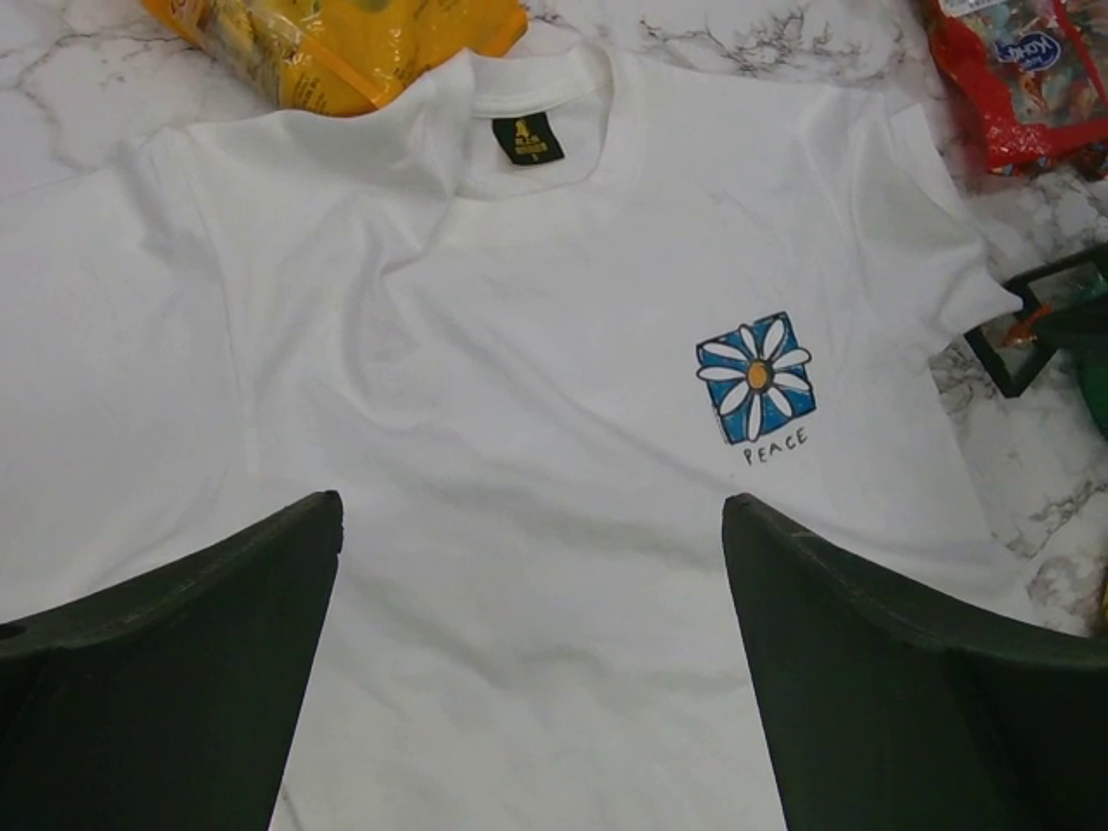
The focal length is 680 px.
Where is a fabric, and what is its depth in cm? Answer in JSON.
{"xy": [532, 371], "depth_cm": 38.1}
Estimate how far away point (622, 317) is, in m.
0.409
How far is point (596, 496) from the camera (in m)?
0.381
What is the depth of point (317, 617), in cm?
13.6
